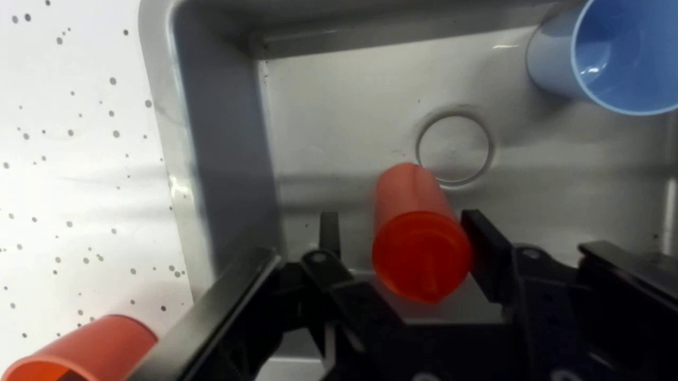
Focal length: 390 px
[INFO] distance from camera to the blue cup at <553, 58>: 0.153 meters
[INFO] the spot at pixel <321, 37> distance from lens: 0.211 meters
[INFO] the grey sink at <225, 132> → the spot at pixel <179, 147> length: 0.028 meters
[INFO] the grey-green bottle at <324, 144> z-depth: Not in view
